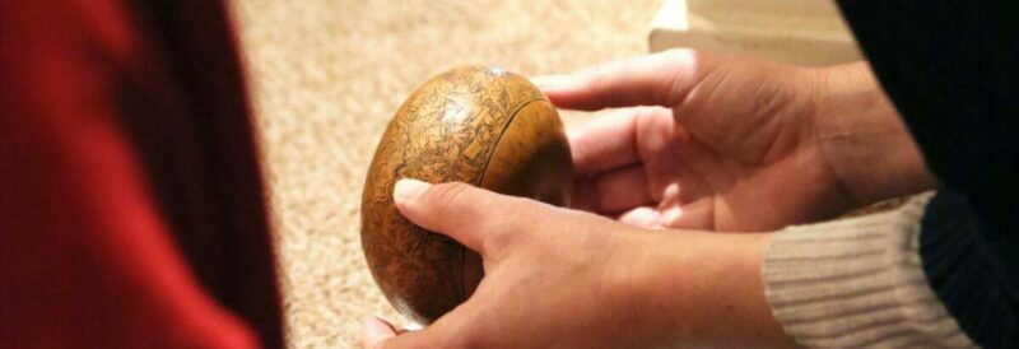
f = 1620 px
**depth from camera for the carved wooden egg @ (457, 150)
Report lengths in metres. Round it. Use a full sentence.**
The range from the camera to the carved wooden egg @ (457, 150) is 0.72 m.

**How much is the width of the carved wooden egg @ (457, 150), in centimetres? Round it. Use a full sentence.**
The carved wooden egg @ (457, 150) is approximately 9 cm in width.

